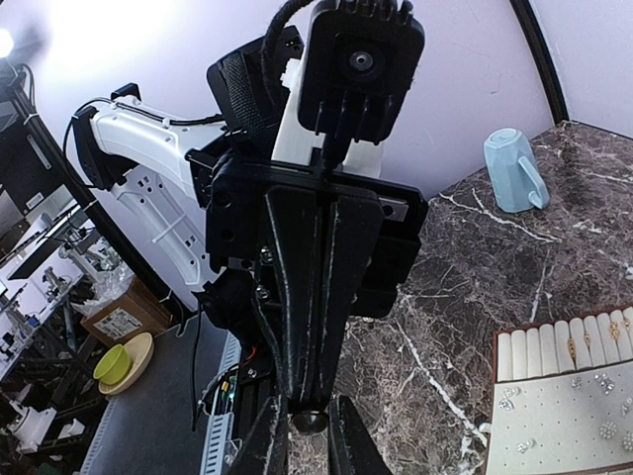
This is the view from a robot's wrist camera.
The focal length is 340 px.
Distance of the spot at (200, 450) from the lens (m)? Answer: 0.400 metres
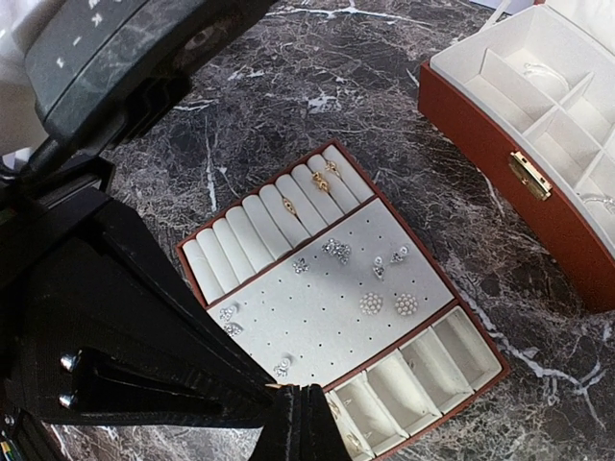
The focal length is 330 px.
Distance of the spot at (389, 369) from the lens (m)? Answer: 0.191 metres
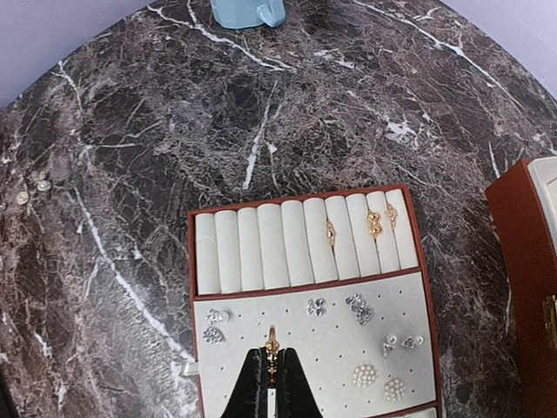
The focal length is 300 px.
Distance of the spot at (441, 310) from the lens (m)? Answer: 0.183 metres
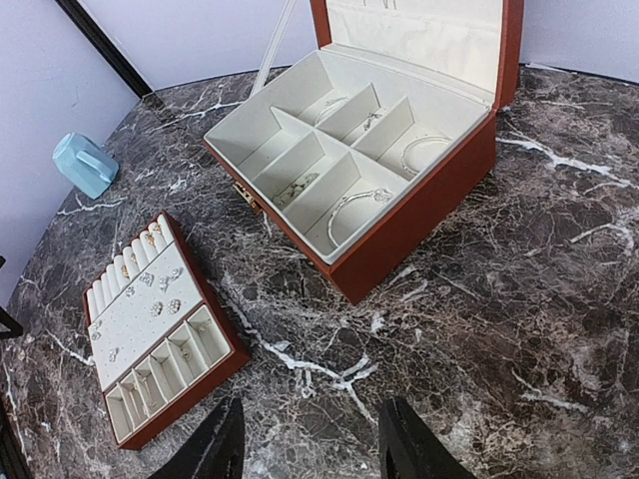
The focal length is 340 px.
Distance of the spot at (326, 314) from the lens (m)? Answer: 0.254 metres
